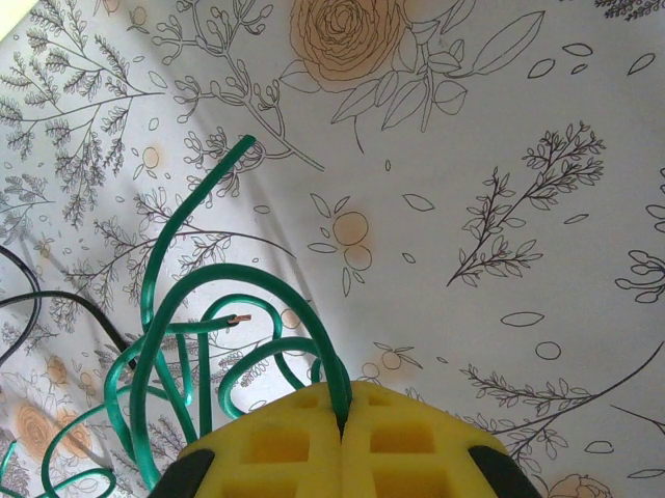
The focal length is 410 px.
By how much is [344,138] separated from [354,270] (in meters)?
0.043

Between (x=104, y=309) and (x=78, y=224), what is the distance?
0.043 metres

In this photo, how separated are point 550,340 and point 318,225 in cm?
7.9

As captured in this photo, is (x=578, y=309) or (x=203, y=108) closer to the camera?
(x=578, y=309)

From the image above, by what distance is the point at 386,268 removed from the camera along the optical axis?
132 mm

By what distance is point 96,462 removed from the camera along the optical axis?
0.736ft

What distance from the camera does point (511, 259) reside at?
0.377 ft

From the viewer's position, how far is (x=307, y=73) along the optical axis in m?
0.132

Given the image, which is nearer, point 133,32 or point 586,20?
point 586,20

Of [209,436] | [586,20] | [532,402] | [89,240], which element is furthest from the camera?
[89,240]

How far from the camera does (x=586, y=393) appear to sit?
0.112 m

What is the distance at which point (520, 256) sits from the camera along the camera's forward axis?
11.4 cm

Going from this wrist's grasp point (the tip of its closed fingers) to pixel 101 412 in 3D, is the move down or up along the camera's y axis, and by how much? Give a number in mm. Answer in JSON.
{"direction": "down", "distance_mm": 52}

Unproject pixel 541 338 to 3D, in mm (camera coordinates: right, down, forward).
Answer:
(59, 26, 115)

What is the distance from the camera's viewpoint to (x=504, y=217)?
11.4cm

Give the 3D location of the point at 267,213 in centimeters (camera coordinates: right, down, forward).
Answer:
(-2.5, -1.3, 14.8)

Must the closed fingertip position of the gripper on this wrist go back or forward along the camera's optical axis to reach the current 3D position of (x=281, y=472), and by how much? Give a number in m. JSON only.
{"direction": "back", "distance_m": 0.034}

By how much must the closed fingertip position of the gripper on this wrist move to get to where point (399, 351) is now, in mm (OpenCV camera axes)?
(20, -2, 41)

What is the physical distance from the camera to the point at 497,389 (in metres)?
0.122

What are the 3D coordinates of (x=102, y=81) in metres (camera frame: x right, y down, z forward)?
(-0.101, -0.072, 0.173)

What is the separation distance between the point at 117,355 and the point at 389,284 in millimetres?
149

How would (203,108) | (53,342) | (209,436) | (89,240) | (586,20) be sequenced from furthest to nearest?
(53,342) > (89,240) > (203,108) > (586,20) > (209,436)

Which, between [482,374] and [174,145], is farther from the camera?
[174,145]

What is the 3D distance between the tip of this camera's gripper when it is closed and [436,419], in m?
0.028

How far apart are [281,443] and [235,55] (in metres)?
0.128

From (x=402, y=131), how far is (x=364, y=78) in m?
0.021

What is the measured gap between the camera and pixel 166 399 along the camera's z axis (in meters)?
0.188
